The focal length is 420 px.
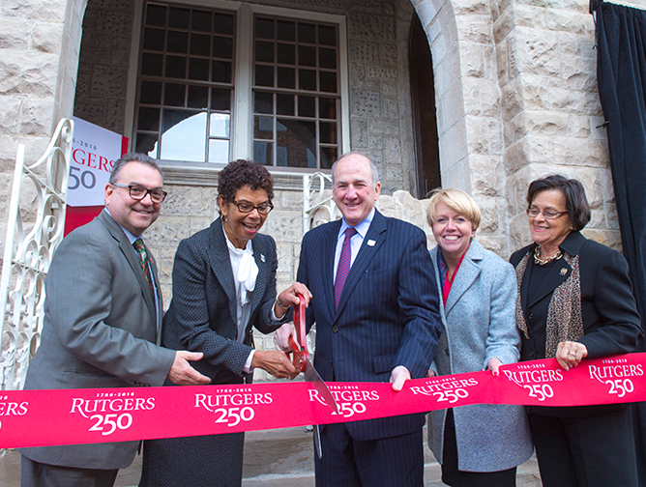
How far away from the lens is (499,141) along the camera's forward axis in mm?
4078

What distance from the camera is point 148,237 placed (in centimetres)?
547

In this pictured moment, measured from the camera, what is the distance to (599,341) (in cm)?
186

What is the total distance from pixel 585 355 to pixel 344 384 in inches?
42.5

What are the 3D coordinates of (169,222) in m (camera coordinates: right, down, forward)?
(-2.05, -0.28, 5.60)

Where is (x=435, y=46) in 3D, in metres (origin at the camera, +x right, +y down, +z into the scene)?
(1.21, -2.12, 4.51)

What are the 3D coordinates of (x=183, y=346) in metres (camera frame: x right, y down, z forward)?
(-0.62, 0.45, 1.85)

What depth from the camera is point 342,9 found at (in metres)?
6.96

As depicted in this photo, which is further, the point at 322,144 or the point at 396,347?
the point at 322,144

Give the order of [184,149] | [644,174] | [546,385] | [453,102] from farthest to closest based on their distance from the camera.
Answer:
[184,149] > [453,102] > [644,174] > [546,385]

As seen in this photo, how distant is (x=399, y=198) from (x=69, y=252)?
3.36 meters

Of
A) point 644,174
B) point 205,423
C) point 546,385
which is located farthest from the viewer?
point 644,174

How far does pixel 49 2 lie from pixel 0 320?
263 centimetres

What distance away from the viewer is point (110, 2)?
6.20 meters

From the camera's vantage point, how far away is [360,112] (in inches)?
266

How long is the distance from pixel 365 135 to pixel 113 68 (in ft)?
12.7

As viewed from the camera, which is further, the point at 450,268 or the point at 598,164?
the point at 598,164

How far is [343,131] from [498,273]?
5.09 meters

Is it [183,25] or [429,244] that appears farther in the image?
[183,25]

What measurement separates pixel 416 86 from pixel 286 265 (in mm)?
3652

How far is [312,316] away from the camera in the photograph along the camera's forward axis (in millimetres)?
2203

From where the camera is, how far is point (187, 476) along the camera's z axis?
1684mm

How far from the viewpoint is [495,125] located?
4.10 meters
